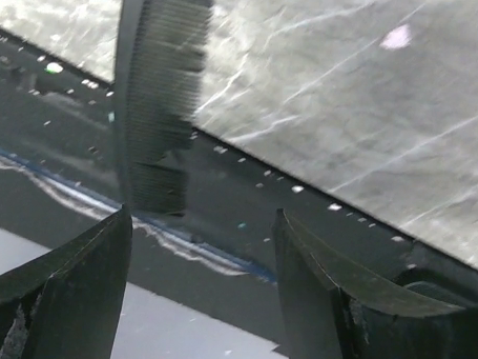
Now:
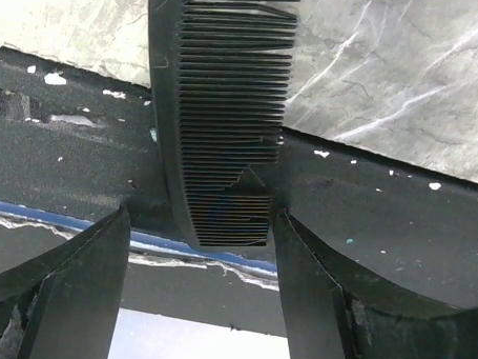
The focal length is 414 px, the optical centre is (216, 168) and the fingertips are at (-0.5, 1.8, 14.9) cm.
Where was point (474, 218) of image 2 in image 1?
[326, 221]
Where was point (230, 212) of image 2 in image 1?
[158, 186]
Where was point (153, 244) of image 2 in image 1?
[101, 202]
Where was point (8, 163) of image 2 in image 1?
[11, 120]
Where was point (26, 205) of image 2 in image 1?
[17, 154]
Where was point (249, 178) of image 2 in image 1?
[172, 161]
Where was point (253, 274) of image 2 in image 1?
[170, 240]
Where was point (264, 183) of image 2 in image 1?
[182, 167]
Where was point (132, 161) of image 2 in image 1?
[95, 133]
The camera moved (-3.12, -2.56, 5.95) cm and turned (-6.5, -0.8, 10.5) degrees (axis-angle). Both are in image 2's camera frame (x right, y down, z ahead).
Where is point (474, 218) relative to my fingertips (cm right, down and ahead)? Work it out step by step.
Match in image 1: (326, 221)
Lens distortion: small
Without the rotation = (326, 221) rotated by (6.5, 0.8, -10.5) degrees = (335, 153)
Disparity in x = 335 - 474 = -139 px
Pixels from centre = 335 - 216 = 119 px
Depth = (focal length * move right - pixels from centre * move ahead) / disparity = (414 * (-3.12) - 119 * 5.95) / (-139) = (-1291.68 - 708.05) / (-139) = -1999.73 / (-139) = 14.4 cm
Right of the camera = (x - centre x) * depth / focal length = (474 - 216) * 14.4 / 414 = 9.0 cm
Down from the camera = (y - centre y) * depth / focal length = (218 - 168) * 14.4 / 414 = 1.7 cm
From the fingertips = (right, down, depth) - fingertips = (9.0, 1.7, 14.4) - (-0.5, 1.8, 14.9) = (9.5, -0.1, -0.5) cm
Is that point where the fingertips would close? no
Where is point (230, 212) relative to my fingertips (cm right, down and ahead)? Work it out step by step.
Match in image 1: (158, 186)
Lens distortion: small
Without the rotation = (158, 186) rotated by (6.5, 0.8, -10.5) degrees = (164, 149)
Disparity in x = 164 - 230 = -66 px
Pixels from centre = 164 - 216 = -52 px
Depth = (focal length * move right - pixels from centre * move ahead) / disparity = (414 * (-3.12) - (-52) * 5.95) / (-66) = (-1291.68 - (-309.4)) / (-66) = -982.28 / (-66) = 14.9 cm
Right of the camera = (x - centre x) * depth / focal length = (230 - 216) * 14.9 / 414 = 0.5 cm
Down from the camera = (y - centre y) * depth / focal length = (212 - 168) * 14.9 / 414 = 1.6 cm
From the fingertips = (right, down, depth) - fingertips = (0.5, 1.6, 14.9) - (-0.5, 1.8, 14.9) = (1.0, -0.2, 0.0) cm
Is that point where the fingertips would close? yes
